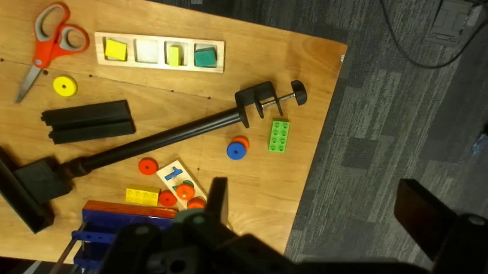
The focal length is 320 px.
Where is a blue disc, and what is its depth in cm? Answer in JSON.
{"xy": [236, 151], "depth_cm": 61.7}
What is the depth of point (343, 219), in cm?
179.7
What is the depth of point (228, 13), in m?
1.29
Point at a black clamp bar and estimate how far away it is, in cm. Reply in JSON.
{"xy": [163, 139], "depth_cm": 58.9}
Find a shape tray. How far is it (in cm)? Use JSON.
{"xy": [128, 64], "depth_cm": 55.6}
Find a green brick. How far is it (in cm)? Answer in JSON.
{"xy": [279, 136], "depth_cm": 60.5}
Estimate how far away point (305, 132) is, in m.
0.62
